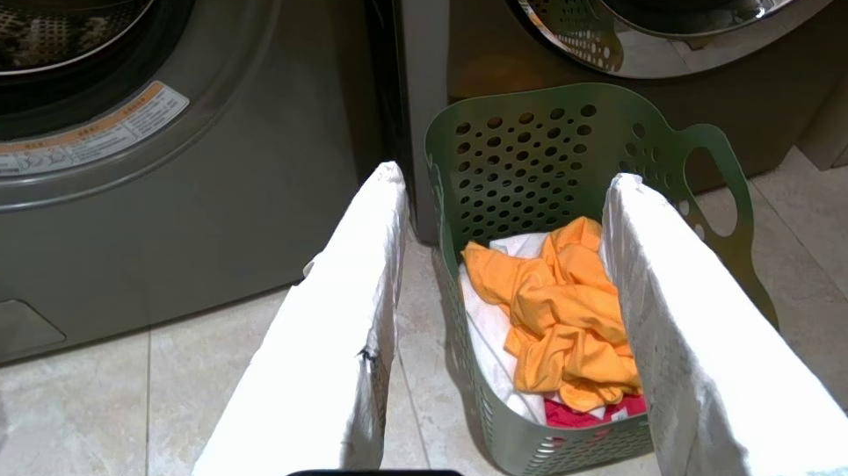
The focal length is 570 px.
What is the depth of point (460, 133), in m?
0.68
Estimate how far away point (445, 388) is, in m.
0.76
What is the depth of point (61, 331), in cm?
73.2
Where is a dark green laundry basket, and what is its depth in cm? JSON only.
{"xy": [530, 149], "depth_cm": 72.3}
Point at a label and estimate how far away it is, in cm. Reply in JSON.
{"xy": [50, 154], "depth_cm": 56.3}
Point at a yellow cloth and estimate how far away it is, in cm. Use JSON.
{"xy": [554, 292], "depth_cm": 63.4}
